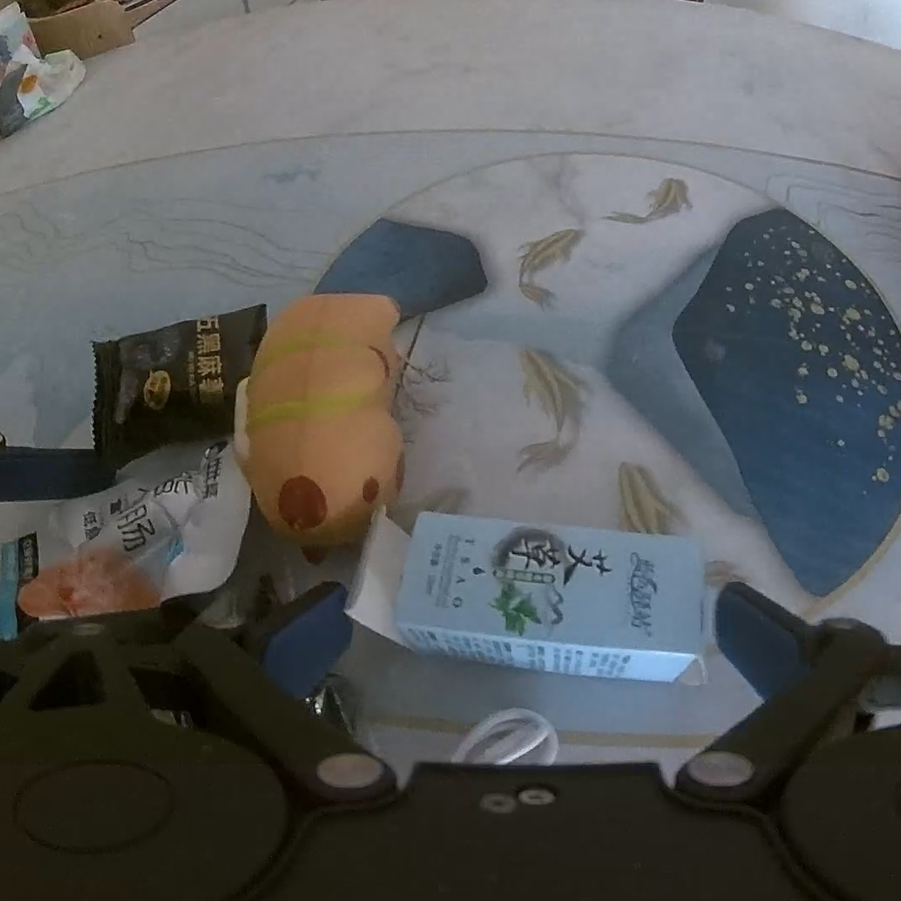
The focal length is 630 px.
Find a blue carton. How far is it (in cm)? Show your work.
Location: (563, 599)
Edge pixels: (400, 583), (704, 613)
Span in pixels = sqrt((704 - 400)**2 + (613 - 583)**2) = 305 px
Physical span ~ 6.8 cm
Depth = focal length * physical span / span in pixels = 630 * 6.8 / 305 = 14.0 cm
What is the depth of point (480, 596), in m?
0.139
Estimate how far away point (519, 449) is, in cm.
20.0
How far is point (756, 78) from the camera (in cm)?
36.8
